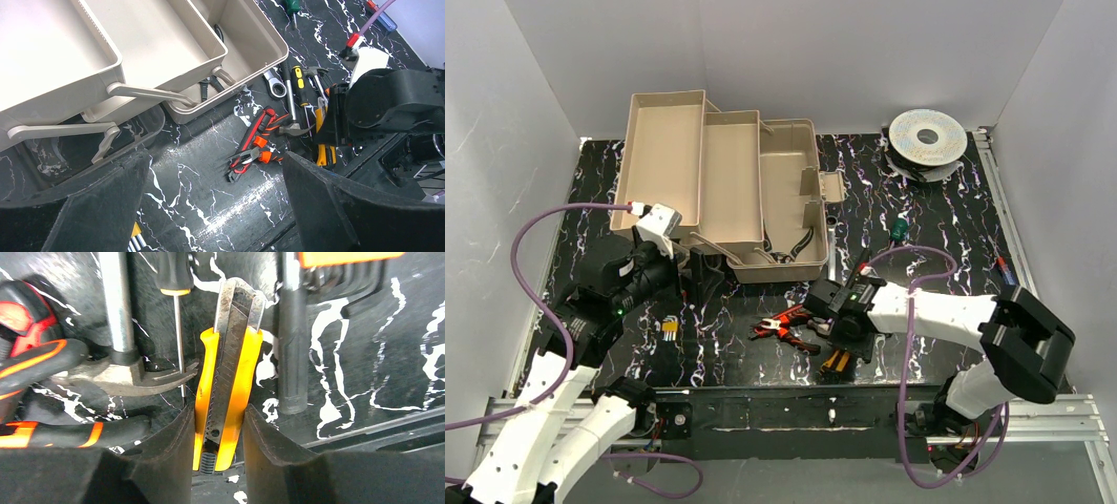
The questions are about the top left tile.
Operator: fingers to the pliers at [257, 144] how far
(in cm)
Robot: My estimate: 24.8 cm.
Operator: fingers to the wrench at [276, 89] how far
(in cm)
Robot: My estimate: 35.3 cm.
